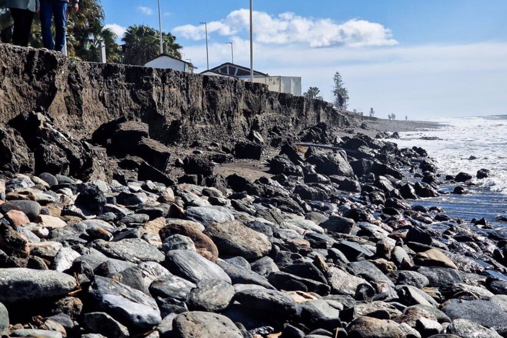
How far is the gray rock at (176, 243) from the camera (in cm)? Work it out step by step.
Opposite edges: (161, 245), (194, 243)
Real size ≈ 25.0 cm
Apparent size = √((194 - 161)² + (245 - 243)²) = 33 px
Focal length ≈ 570 px
Distance from the camera = focal length × real size / apparent size = 570 × 25.0 / 33 = 431.8 cm
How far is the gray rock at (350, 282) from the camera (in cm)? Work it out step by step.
Opposite edges: (329, 267), (367, 283)
Real size ≈ 33.8 cm
Apparent size = √((367 - 329)² + (283 - 267)²) = 41 px
Distance from the camera = focal length × real size / apparent size = 570 × 33.8 / 41 = 469.9 cm
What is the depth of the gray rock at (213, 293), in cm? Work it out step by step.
Opposite edges: (188, 295), (234, 295)
Real size ≈ 28.0 cm
Apparent size = 234 - 188 = 46 px
Distance from the camera = focal length × real size / apparent size = 570 × 28.0 / 46 = 347.0 cm
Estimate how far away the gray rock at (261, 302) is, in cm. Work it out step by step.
Opposite edges: (234, 296), (296, 306)
Real size ≈ 39.0 cm
Apparent size = √((296 - 234)² + (306 - 296)²) = 63 px
Distance from the camera = focal length × real size / apparent size = 570 × 39.0 / 63 = 352.9 cm
